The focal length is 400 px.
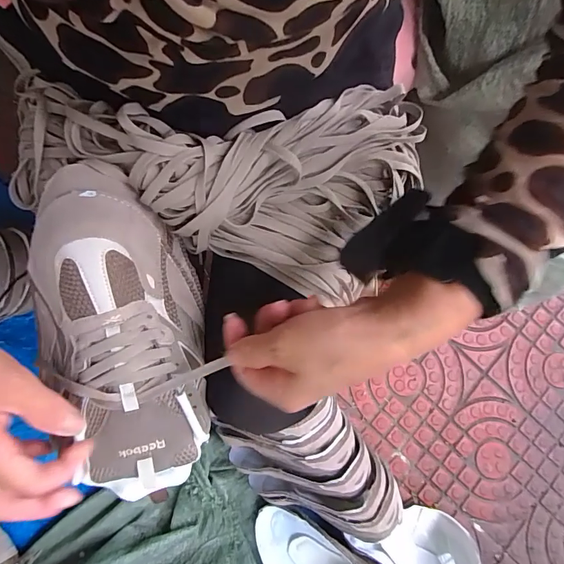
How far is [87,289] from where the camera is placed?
0.271 meters

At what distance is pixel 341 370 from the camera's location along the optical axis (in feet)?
0.751

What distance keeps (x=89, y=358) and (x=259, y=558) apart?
609 millimetres

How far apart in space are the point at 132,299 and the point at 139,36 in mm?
167

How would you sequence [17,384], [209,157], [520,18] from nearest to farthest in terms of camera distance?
[17,384]
[209,157]
[520,18]

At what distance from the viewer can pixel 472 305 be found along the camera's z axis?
8.70 inches

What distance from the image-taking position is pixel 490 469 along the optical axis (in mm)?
814

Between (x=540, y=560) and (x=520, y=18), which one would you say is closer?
(x=520, y=18)

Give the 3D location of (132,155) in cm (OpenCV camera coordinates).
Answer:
(-11.0, -9.1, 29.3)

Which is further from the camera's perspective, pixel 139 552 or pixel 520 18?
pixel 139 552

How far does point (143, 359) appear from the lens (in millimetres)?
291

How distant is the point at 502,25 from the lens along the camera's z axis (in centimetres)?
49.7

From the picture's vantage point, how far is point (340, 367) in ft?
0.750

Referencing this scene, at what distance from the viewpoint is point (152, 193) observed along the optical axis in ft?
0.936

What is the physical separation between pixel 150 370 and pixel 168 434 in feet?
0.164

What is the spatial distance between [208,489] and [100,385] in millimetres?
484

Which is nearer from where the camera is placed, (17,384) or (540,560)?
(17,384)

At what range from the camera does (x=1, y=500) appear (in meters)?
0.241

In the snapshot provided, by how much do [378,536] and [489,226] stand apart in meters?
0.611

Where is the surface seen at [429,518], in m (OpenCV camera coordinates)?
(0.279, 0.457, 0.747)

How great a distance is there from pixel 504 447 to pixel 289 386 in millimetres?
796

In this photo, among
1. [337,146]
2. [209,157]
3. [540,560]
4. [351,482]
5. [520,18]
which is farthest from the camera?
[540,560]

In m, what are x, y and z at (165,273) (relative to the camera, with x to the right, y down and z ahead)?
(-0.096, -0.005, 0.320)
